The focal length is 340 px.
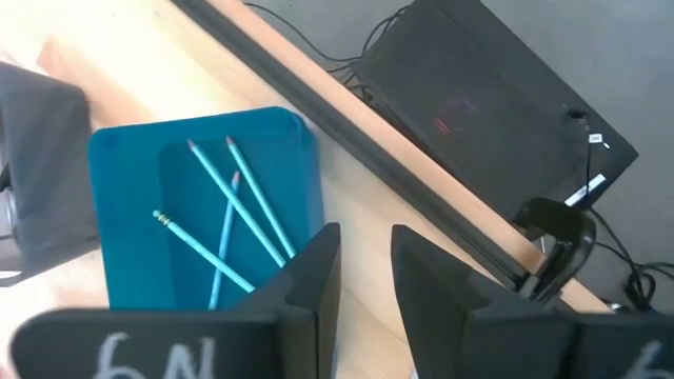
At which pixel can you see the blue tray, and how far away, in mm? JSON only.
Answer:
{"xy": [127, 167], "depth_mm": 310}

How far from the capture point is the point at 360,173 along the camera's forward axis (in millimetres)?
303

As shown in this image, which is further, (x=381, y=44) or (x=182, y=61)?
(x=381, y=44)

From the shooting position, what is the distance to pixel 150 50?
0.338m

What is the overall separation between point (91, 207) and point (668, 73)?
1370 mm

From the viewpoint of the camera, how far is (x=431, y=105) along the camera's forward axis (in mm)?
627

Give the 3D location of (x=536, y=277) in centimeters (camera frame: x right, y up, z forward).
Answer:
(15.5, -6.9, 26.2)

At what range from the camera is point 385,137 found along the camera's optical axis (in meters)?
0.291

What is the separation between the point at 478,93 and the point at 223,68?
463 millimetres

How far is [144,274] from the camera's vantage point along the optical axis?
12.65 inches

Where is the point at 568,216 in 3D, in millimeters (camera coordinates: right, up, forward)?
(182, -22, 265)

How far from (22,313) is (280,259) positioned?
1.127 feet

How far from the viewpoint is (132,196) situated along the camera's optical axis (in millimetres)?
313

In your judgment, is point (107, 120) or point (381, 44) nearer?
point (107, 120)

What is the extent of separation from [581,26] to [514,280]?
42.08 inches

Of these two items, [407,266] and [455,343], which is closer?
[455,343]

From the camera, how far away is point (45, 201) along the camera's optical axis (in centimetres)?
30.5

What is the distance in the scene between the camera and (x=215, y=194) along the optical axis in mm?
331
